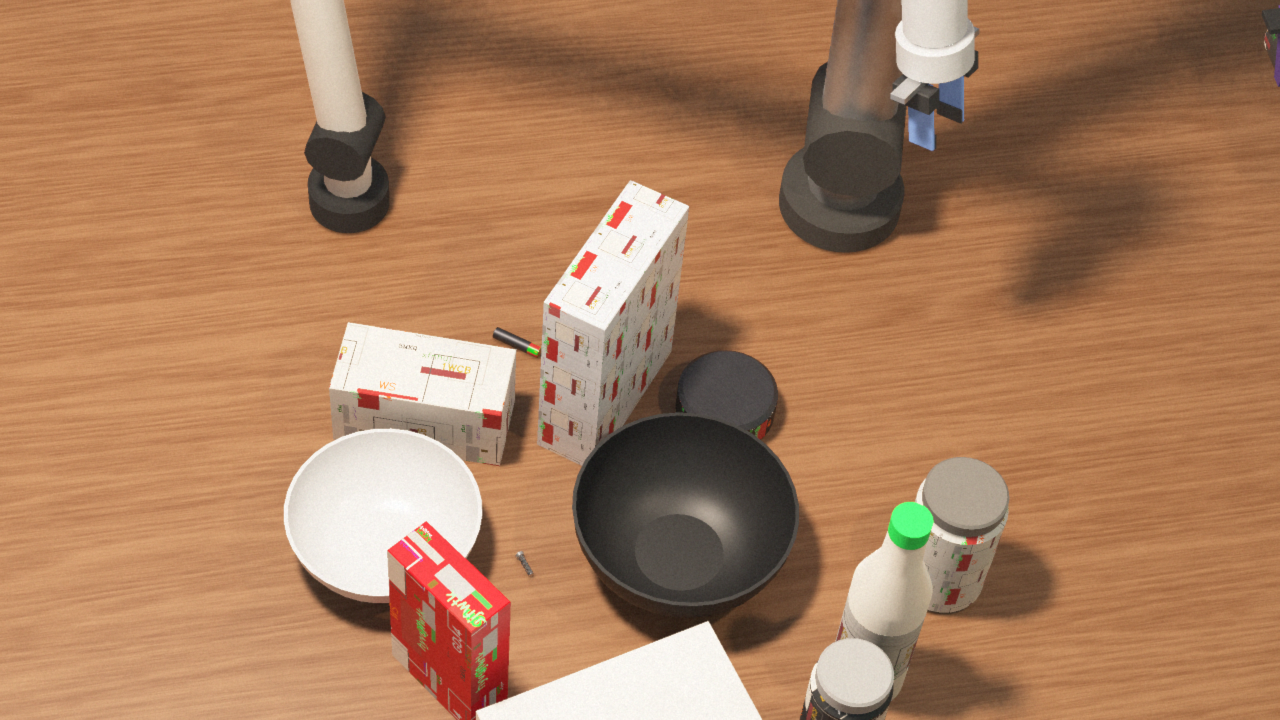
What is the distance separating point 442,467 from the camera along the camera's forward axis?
1859mm

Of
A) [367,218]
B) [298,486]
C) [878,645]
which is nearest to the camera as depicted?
[878,645]

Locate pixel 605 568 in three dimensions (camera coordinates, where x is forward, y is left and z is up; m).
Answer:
(1.828, 0.028, -0.167)

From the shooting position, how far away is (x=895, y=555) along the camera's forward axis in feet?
5.395

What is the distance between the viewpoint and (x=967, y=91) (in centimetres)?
219.2

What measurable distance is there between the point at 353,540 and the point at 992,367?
0.578 m

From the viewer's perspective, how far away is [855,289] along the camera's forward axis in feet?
6.699

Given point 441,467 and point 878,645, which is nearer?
point 878,645

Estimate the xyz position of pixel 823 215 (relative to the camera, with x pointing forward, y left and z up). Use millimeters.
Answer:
(2044, -164, 129)

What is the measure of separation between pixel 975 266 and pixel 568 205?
37.3 centimetres

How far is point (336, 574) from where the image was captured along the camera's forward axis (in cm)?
182.5

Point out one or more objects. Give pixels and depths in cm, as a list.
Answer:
- bottle (892, 590): 167.0 cm
- can (729, 390): 192.5 cm

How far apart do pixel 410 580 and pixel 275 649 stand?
0.187 m

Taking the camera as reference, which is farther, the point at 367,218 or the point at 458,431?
the point at 367,218

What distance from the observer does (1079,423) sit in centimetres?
197.1

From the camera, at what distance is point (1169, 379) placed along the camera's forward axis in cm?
200.5

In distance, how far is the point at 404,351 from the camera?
6.160 ft

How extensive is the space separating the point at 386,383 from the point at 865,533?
413mm
